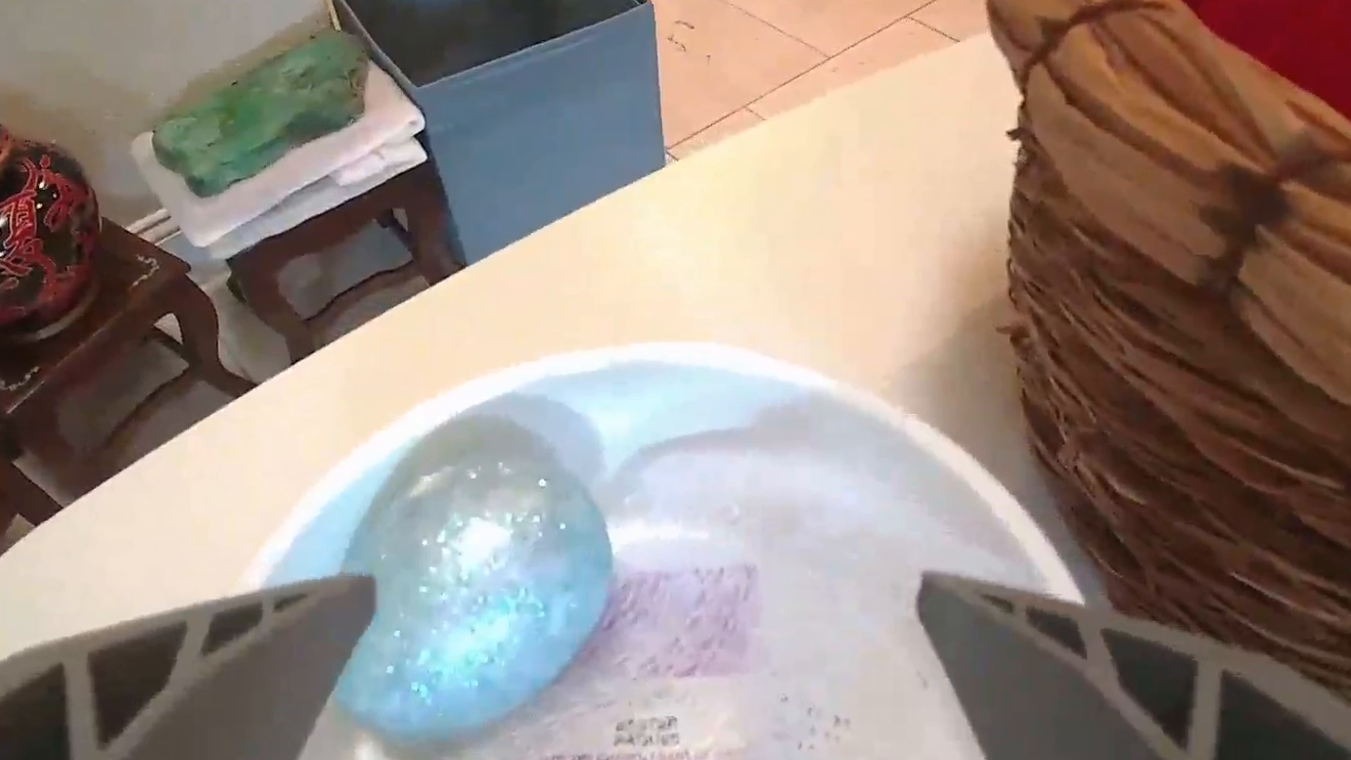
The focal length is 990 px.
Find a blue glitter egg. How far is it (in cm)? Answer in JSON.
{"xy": [477, 543], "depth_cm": 15.8}
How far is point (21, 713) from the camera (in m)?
0.08
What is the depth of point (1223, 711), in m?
0.08
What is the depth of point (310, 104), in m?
1.10
